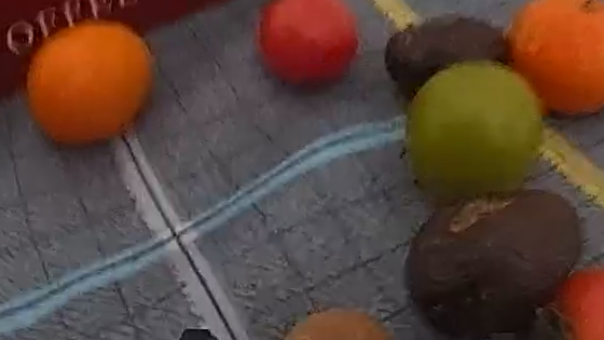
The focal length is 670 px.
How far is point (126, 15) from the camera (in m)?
0.23
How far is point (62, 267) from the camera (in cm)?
16.9
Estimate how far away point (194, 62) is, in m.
0.23
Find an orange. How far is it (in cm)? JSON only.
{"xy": [572, 43], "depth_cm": 18.5}
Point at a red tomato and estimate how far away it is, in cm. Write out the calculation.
Location: (309, 38)
Endpoints: (257, 36), (357, 36)
Apparent size = 357 - 257 = 100 px
Actual size ~ 3.1 cm
Distance = focal length * actual size / apparent size = 670 * 3.1 / 100 = 20.8 cm
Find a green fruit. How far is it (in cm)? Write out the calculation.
Location: (477, 126)
Endpoints: (407, 138), (541, 119)
Apparent size = sqrt((541 - 407)**2 + (138 - 119)**2) = 135 px
Actual size ~ 3.5 cm
Distance = focal length * actual size / apparent size = 670 * 3.5 / 135 = 17.4 cm
